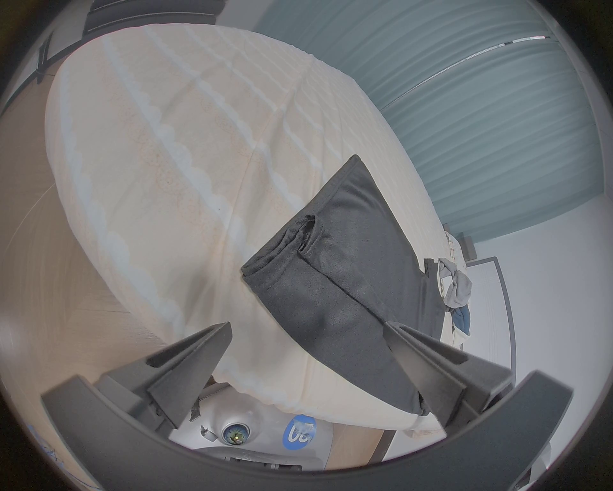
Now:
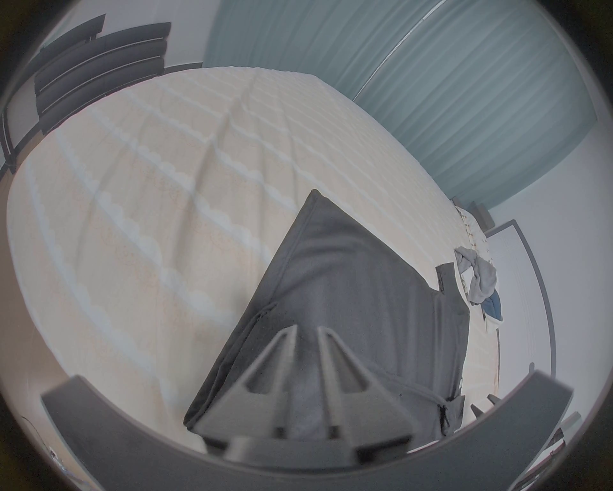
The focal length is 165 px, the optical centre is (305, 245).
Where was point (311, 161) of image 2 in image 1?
[351, 139]
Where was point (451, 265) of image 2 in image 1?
[436, 265]
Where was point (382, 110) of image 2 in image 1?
[403, 128]
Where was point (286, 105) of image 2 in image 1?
[335, 93]
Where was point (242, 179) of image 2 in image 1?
[310, 125]
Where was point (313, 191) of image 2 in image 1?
[355, 155]
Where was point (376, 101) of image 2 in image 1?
[400, 118]
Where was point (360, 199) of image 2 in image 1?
[380, 179]
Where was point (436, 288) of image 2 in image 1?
[423, 271]
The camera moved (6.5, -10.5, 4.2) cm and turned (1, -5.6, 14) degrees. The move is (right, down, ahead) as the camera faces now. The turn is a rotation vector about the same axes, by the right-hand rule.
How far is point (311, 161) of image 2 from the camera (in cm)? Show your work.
In image 1: (351, 139)
Lens distortion: too large to triangulate
Estimated depth ≈ 27.9 cm
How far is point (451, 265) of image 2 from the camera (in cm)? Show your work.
In image 1: (436, 265)
Lens distortion: too large to triangulate
Estimated depth ≈ 40.4 cm
